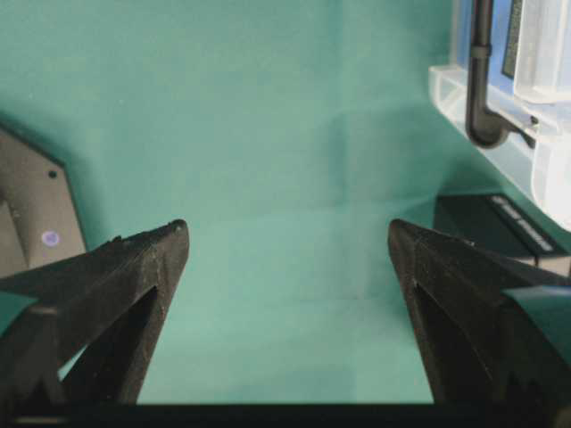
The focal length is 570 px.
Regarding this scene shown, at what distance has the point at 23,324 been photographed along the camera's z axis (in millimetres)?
91

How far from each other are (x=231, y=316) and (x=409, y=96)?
0.210 meters

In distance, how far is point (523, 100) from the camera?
0.222 m

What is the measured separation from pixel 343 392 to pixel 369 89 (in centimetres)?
26.1

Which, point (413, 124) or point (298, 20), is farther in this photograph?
point (413, 124)

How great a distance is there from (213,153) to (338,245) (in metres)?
0.116

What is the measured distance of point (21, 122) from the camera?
1.179ft

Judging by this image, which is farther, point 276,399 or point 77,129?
point 276,399

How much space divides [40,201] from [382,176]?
0.755 feet

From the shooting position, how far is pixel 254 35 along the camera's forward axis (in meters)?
0.350

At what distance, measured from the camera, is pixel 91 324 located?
0.334ft

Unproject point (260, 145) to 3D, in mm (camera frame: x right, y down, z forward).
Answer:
(-10, -43, 381)

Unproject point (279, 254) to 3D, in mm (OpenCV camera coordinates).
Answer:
(3, 33, 419)

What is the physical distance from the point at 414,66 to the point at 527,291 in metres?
0.289

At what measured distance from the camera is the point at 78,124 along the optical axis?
1.194 ft

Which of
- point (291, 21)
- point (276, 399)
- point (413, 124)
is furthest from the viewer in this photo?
point (276, 399)

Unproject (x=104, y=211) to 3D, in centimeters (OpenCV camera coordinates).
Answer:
(-11.8, 0.2, 39.2)

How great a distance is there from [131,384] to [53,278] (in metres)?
0.033

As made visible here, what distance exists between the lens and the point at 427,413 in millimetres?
82

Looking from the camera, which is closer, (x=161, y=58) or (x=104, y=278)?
(x=104, y=278)

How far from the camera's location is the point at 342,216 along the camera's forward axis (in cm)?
41.0

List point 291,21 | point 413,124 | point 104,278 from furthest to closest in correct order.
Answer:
point 413,124 > point 291,21 > point 104,278

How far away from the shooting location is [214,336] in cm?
44.7
